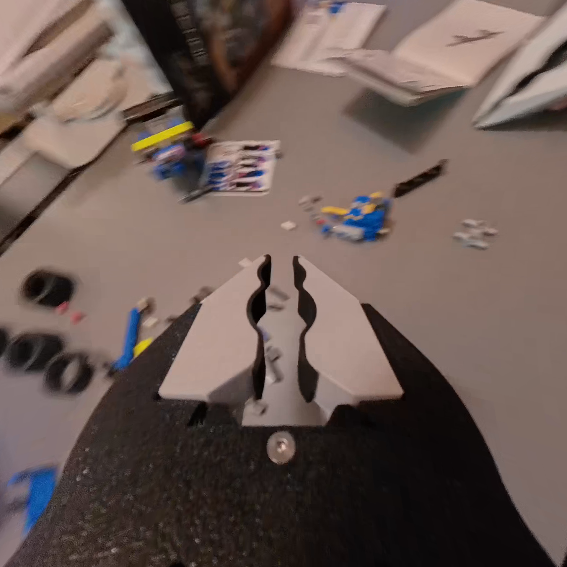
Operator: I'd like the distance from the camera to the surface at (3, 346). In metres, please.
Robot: Approximately 0.257 m.
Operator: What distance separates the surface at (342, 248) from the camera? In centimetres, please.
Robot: 23.2 cm from the camera.
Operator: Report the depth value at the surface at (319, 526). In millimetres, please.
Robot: I'd say 40 mm.
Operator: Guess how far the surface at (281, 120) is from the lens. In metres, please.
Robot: I'd say 0.299 m.
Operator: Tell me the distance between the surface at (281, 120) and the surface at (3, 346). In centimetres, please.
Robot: Straight line: 40.8 cm.
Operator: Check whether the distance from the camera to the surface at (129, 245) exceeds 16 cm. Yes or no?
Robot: yes
